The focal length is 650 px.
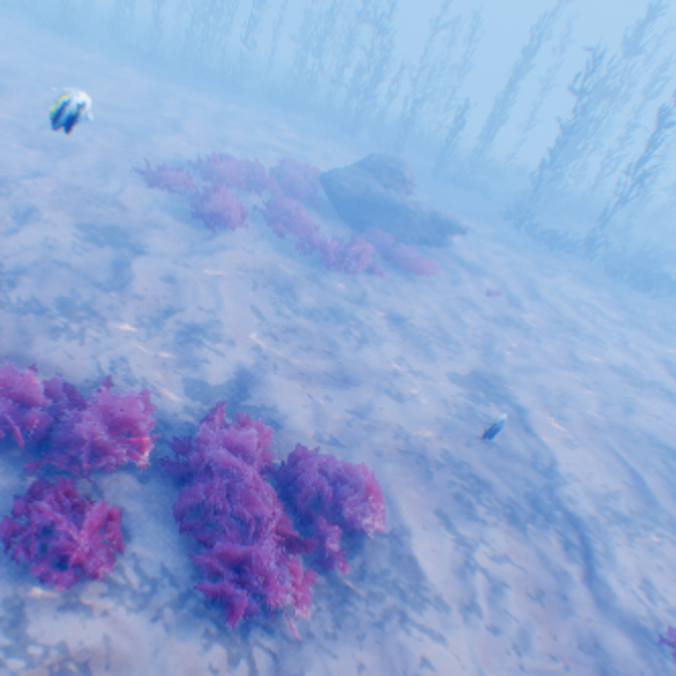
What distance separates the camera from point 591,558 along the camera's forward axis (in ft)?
29.0

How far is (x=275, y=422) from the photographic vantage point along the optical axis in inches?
353

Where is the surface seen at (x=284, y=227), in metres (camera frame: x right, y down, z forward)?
(-1.41, -2.65, 16.35)

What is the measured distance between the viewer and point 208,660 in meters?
5.33

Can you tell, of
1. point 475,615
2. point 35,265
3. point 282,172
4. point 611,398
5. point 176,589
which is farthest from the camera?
point 282,172

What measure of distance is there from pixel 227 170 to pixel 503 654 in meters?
14.3

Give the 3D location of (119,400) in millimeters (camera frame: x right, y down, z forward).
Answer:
(-2534, 728, 7200)

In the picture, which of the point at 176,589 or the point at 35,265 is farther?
the point at 35,265

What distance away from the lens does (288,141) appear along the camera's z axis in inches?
1037

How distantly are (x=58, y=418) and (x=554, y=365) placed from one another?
10.9 metres

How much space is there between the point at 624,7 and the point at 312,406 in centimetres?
8059

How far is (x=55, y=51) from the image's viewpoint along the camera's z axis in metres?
26.9

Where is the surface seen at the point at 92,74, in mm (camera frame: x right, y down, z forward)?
(-9615, -10111, 25371)

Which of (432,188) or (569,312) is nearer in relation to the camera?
(569,312)

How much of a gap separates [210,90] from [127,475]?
89.4 ft

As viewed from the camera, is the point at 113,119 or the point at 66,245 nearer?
the point at 66,245

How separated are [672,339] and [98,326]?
53.9 feet

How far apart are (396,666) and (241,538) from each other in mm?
1917

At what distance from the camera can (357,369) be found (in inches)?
444

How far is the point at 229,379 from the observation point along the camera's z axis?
950 centimetres

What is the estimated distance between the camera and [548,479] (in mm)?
10300

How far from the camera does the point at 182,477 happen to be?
284 inches

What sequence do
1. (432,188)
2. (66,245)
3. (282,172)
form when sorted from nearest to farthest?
1. (66,245)
2. (282,172)
3. (432,188)
